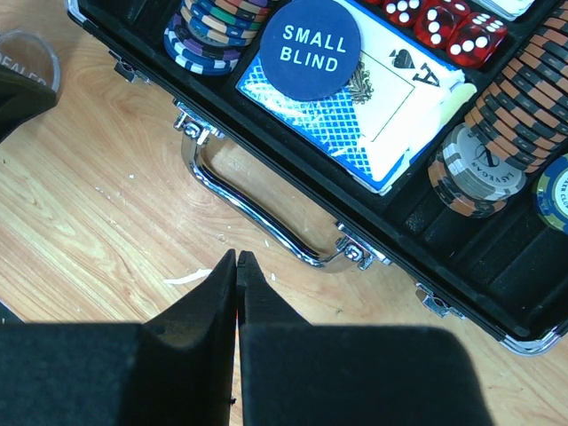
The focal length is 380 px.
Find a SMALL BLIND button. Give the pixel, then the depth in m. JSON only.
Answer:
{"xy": [310, 48], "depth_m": 0.181}

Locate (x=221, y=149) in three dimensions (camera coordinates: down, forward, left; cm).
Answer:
(-3.8, 22.6, 3.8)

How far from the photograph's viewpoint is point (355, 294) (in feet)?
0.75

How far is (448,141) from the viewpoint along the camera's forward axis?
181 millimetres

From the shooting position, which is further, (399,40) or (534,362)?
(534,362)

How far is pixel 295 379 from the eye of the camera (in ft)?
0.10

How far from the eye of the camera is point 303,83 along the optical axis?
0.603 feet

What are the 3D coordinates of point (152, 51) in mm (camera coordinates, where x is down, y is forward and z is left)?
(-78, 180, 64)

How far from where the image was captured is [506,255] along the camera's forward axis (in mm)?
208

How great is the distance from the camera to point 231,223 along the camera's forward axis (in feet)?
0.76

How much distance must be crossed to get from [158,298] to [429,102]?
195 millimetres

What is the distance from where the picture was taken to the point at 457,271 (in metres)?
0.19

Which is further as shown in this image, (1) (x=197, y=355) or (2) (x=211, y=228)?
(2) (x=211, y=228)

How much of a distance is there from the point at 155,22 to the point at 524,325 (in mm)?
246

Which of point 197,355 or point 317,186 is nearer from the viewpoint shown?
point 197,355

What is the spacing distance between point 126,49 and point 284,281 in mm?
157

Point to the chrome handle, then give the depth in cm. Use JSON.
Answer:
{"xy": [251, 217], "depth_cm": 22.3}

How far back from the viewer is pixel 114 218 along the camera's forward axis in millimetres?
241

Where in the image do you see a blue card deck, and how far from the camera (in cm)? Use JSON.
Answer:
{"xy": [362, 115], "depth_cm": 18.5}

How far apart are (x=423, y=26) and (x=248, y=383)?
0.19 m
